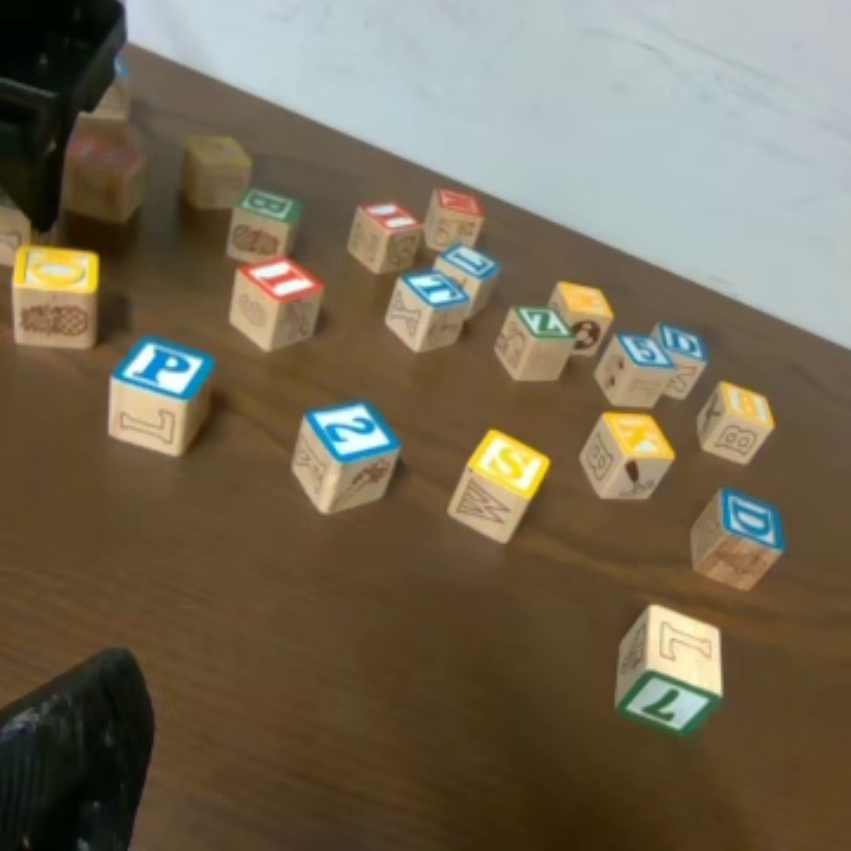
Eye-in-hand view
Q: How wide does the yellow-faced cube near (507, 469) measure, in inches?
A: 1.1 inches
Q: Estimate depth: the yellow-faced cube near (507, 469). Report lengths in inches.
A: 12.5 inches
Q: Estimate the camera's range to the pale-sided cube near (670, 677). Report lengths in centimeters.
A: 26.9 centimeters
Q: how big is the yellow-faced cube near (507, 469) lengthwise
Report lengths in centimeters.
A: 4.1 centimeters
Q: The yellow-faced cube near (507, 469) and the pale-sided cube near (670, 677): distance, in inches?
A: 4.1 inches
